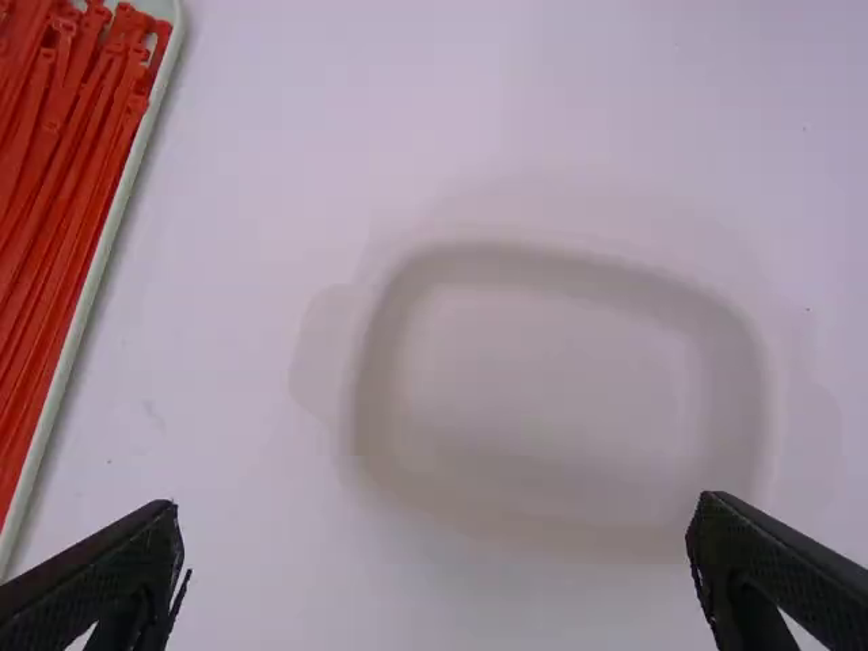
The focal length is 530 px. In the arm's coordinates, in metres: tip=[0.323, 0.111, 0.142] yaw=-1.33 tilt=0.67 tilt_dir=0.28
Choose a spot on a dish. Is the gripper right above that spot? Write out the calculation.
Dish: pixel (543, 387)
Where the gripper would land: (453, 477)
Error right in the picture ≈ 0.047 m
Error up in the picture ≈ 0.044 m
Picture right, in the arm's axes = (cos(yaw), sin(yaw)) = (cos(-1.33), sin(-1.33)) = (0.238, -0.971)
Picture up, in the arm's axes = (-sin(yaw), cos(yaw)) = (0.971, 0.238)
Move = error right * picture right + error up * picture up = 0.047 * (0.238, -0.971) + 0.044 * (0.971, 0.238) = (0.054, -0.035) m
Target = tip + move = (0.323, 0.111) + (0.054, -0.035) = (0.377, 0.076) m
Length of the move = sqrt(0.054^2 + (-0.035)^2) = 0.064 m
Lined up (within 0.02 m)? 0.064 >= 0.02, so no
